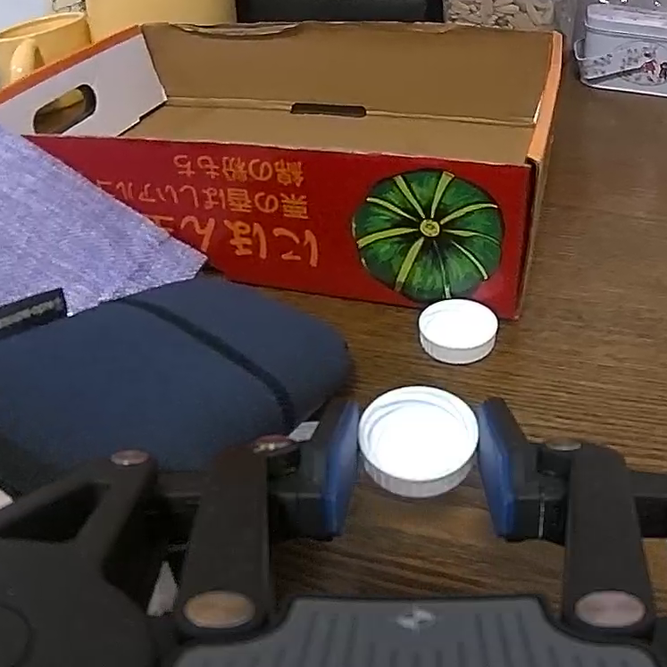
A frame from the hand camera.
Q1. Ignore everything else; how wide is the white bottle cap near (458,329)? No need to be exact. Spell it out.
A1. three centimetres

